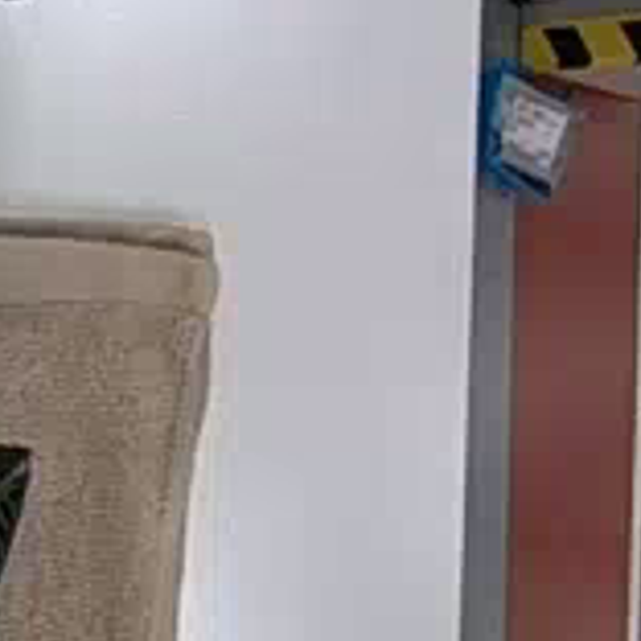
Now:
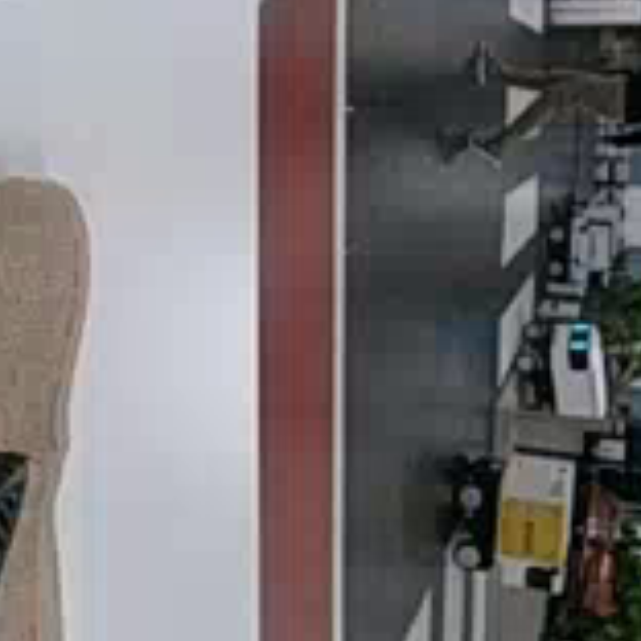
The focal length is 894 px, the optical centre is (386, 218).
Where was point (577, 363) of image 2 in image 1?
out of view
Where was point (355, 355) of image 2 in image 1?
out of view
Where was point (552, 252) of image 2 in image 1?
out of view
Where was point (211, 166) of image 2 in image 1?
[389, 475]
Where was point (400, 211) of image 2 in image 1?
out of view
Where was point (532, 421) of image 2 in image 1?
out of view
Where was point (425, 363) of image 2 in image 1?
out of view
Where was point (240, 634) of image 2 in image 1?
out of view
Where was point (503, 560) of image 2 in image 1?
out of view
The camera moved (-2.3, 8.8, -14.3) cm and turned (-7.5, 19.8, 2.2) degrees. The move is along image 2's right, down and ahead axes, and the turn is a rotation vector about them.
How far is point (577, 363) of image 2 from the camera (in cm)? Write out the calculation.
In image 1: out of view, so can't triangulate
Depth: about 728.3 cm
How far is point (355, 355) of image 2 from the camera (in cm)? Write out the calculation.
In image 1: out of view, so can't triangulate
Depth: about 355.4 cm
